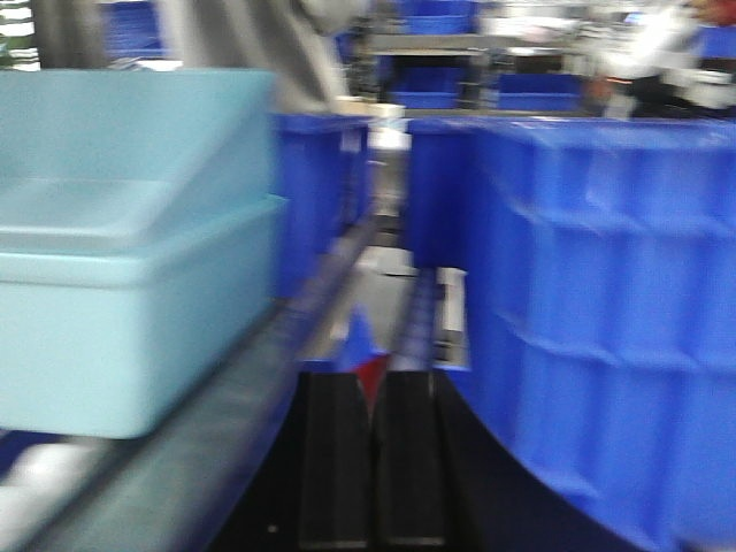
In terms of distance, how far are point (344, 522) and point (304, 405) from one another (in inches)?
1.10

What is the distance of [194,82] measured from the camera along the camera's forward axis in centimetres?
47.7

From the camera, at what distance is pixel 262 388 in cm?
34.2

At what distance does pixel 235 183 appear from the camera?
38.8 centimetres

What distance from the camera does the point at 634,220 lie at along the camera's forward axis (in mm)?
196

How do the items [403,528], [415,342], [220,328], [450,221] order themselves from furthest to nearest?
[450,221] > [415,342] > [220,328] > [403,528]

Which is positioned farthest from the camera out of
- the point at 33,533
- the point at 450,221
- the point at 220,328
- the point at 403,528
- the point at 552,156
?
the point at 450,221

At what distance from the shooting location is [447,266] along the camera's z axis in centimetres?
66.7

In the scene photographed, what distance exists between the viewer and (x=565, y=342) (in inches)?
8.40

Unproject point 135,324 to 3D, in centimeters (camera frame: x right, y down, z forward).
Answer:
(-11.6, 3.3, 28.4)

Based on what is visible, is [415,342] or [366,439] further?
[415,342]

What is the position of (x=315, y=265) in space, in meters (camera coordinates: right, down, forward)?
(-0.052, 0.007, 0.554)

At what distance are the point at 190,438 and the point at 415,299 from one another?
0.312 m

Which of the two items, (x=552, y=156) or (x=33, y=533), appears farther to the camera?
(x=33, y=533)

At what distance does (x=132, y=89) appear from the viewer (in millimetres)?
487

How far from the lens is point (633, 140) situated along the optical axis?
0.191 meters

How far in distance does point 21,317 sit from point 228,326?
0.144 metres

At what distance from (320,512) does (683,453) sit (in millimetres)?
193

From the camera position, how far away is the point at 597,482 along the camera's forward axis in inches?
8.87

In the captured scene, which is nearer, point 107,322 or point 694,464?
point 694,464

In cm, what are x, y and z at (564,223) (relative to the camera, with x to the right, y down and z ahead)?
(6.8, -1.2, 19.9)

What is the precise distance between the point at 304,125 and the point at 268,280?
0.441 feet

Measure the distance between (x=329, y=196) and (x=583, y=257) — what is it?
0.397m
